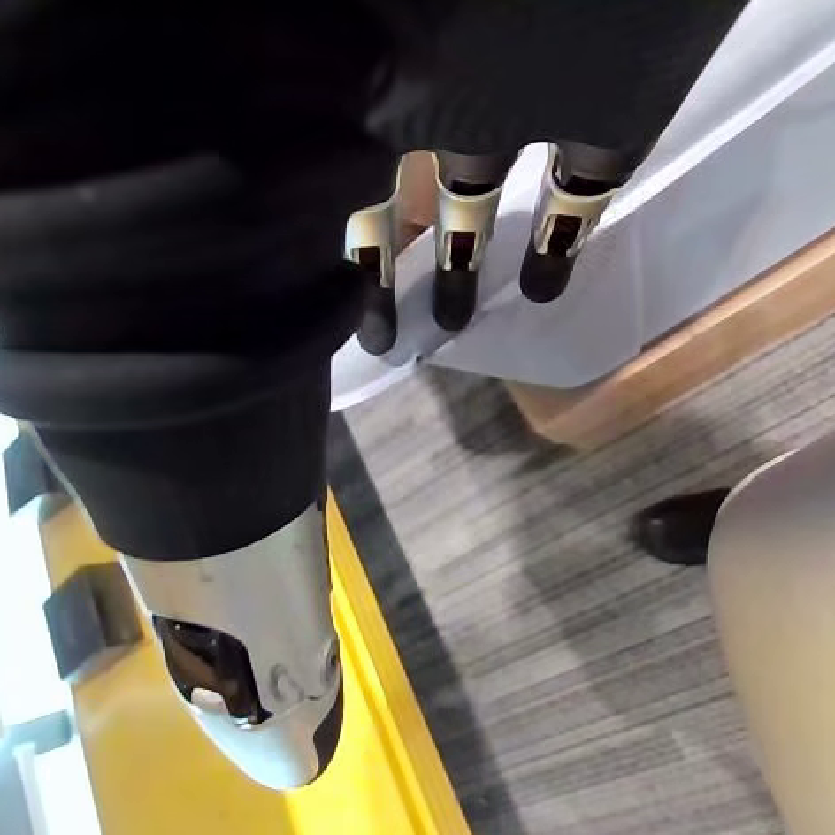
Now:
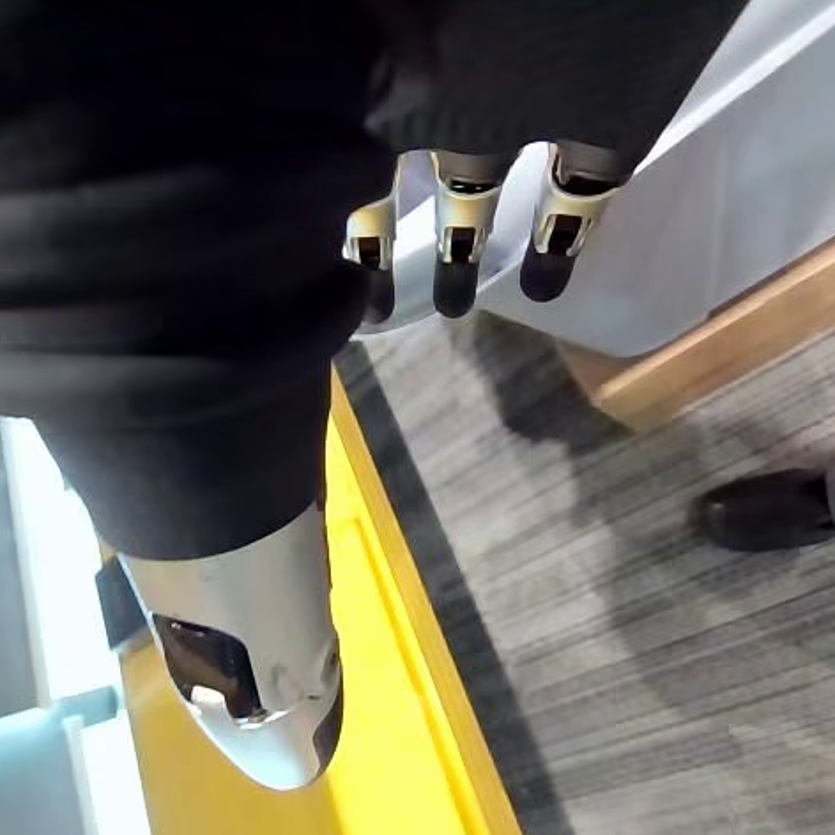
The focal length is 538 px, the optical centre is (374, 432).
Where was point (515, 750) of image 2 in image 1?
[471, 761]
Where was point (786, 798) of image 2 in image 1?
[723, 798]
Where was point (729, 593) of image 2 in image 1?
[669, 604]
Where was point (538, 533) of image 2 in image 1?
[493, 547]
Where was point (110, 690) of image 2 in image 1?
[64, 715]
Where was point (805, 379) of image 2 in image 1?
[735, 401]
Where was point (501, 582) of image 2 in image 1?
[457, 597]
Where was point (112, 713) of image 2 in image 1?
[65, 739]
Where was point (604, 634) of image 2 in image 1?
[554, 645]
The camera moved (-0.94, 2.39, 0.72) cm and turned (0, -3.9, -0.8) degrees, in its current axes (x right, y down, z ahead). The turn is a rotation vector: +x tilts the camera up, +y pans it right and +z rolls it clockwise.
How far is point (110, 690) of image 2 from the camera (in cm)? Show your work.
Match in image 1: (64, 715)
Lens distortion: small
With the camera's turn undone = (64, 715) rotated by (0, 3.9, 0.8) degrees = (107, 701)
Parallax in y = 701 - 690 = 11 px
Pixels from centre = 701 - 432 = 269 px
Depth = (focal length * move down - pixels from centre * move ahead) / parallax = (538 * 2.39 - 269 * 0.72) / 11 = (1285.82 - 193.68) / 11 = 1092.14 / 11 = 99.3 cm
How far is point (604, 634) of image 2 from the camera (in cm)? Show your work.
Match in image 1: (554, 645)
Lens distortion: small
With the camera's turn undone = (554, 645) rotated by (0, 3.9, 0.8) degrees = (593, 653)
Parallax in y = 653 - 634 = 19 px
Pixels from centre = 653 - 432 = 221 px
Depth = (focal length * move down - pixels from centre * move ahead) / parallax = (538 * 2.39 - 221 * 0.72) / 19 = (1285.82 - 159.12) / 19 = 1126.7 / 19 = 59.3 cm
